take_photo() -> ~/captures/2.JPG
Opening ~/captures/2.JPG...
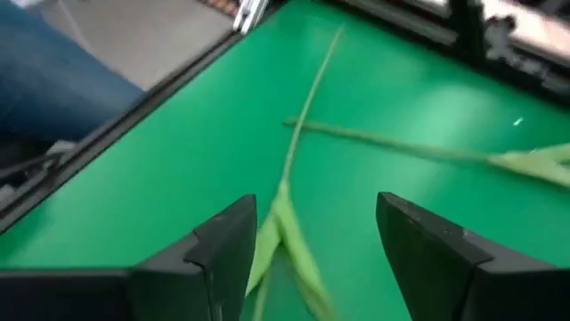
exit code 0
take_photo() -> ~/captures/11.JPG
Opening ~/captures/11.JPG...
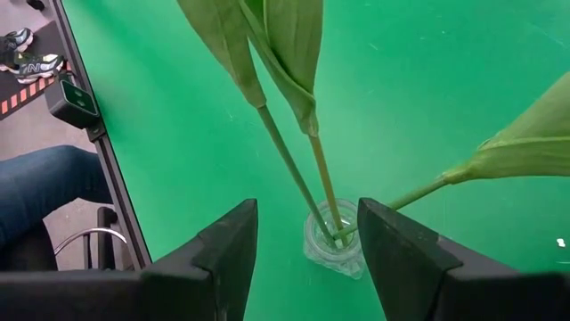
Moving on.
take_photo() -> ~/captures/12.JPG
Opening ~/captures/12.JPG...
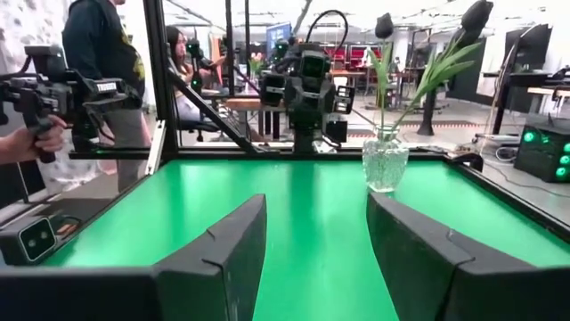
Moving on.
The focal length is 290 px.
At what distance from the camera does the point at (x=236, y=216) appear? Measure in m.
0.084

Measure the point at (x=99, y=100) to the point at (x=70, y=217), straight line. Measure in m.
0.462

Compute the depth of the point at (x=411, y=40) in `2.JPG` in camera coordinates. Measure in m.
0.360

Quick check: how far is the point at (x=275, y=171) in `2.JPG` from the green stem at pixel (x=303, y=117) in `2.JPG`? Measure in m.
0.066

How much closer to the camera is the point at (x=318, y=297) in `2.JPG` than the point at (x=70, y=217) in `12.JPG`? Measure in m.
0.281

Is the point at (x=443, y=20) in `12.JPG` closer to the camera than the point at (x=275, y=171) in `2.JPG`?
no

